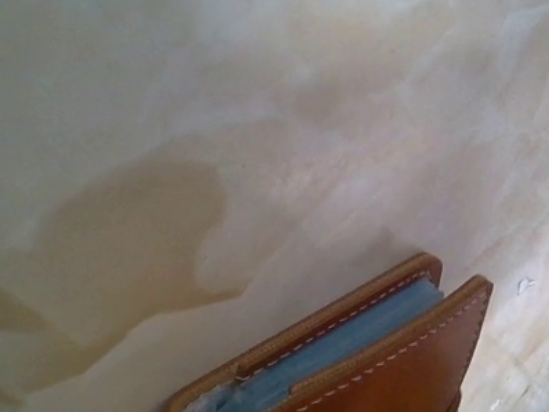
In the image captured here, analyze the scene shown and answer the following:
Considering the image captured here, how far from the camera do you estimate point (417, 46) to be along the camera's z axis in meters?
0.094

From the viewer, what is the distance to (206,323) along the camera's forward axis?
0.086 m

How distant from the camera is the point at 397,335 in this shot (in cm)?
9.9

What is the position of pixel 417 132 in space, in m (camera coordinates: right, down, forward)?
(0.027, -0.014, 0.104)

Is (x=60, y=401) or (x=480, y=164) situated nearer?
(x=60, y=401)

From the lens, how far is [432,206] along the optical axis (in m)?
0.119

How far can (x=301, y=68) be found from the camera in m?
0.079

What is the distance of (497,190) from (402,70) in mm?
61

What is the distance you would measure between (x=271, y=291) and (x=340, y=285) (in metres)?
0.019

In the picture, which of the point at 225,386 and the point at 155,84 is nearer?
the point at 155,84

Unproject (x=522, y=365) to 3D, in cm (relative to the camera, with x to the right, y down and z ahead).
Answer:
(11.1, 7.1, 23.0)

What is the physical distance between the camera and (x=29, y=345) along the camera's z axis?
0.219ft

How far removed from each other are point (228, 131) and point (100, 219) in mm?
20

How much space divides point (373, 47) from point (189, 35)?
0.033m

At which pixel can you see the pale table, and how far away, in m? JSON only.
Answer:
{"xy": [157, 77], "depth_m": 0.065}

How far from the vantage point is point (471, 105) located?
0.113 m

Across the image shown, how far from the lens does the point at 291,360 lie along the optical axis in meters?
0.097

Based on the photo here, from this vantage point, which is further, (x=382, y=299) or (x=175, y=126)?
(x=382, y=299)
